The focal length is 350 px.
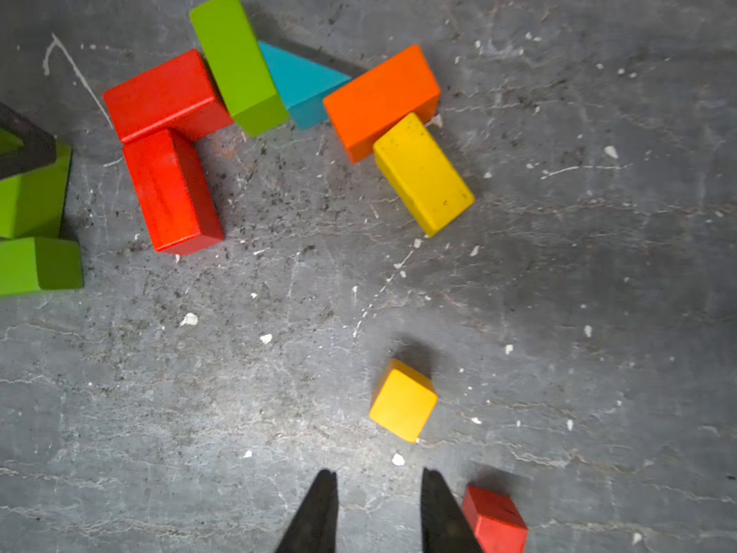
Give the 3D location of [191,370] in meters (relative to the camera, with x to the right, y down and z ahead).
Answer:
(-0.115, 0.057, 0.230)

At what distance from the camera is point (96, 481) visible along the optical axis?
9.25 inches

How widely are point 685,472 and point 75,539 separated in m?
0.40

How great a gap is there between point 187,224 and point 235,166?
0.05 metres

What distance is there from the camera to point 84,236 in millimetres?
238

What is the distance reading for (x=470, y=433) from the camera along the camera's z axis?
0.21m

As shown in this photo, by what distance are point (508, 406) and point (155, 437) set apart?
0.23 metres

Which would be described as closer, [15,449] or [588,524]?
[588,524]

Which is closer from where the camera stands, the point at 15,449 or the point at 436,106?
the point at 436,106

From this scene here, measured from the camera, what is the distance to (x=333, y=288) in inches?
8.79

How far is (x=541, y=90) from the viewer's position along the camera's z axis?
0.700 feet

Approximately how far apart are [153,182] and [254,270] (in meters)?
0.07

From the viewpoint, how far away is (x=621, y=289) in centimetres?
20.8

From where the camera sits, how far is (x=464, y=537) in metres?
0.07

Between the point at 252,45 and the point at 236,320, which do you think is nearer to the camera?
the point at 252,45

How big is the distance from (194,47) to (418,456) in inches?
11.17

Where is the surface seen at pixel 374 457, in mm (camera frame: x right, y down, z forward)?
(4, 109, 220)

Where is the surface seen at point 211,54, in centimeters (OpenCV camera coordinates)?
(-8.6, -11.4, 20.1)

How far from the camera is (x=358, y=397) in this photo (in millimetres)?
221

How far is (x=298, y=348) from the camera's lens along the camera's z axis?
0.737 ft

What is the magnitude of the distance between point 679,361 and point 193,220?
0.30 metres
